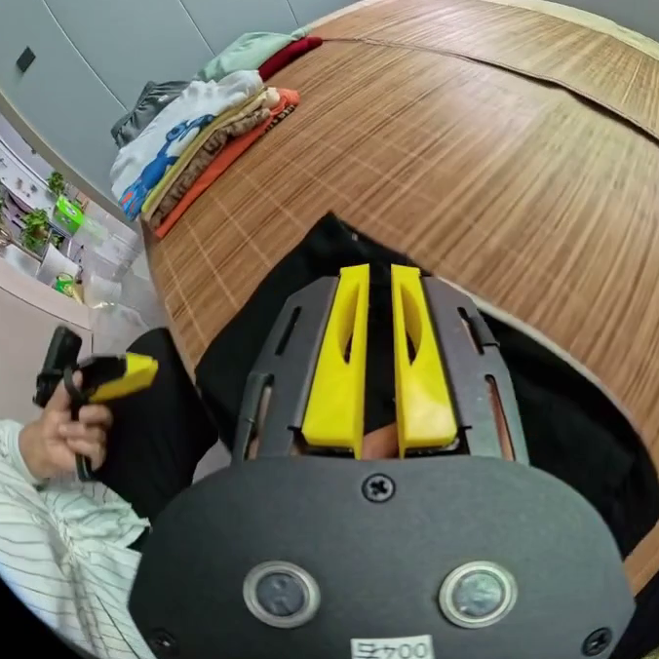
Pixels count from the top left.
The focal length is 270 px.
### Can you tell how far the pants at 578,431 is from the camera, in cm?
About 16.7cm.

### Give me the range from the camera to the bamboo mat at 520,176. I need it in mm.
About 279mm.

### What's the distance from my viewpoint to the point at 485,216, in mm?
About 289mm.

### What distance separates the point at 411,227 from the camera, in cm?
About 32.6cm.

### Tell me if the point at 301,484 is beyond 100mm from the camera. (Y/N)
N.

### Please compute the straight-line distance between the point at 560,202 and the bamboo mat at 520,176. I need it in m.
About 0.070m.

